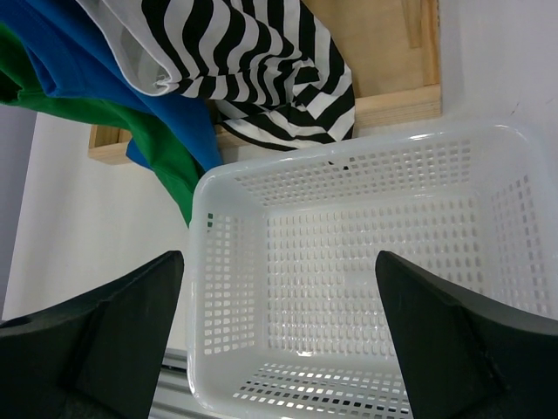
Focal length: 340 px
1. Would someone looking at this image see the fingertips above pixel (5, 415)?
Yes
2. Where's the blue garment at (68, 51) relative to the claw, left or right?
Left
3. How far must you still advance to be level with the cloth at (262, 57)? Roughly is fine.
About 27 cm
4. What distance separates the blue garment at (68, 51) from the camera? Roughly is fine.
About 29 cm
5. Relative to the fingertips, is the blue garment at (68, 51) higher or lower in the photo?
Higher
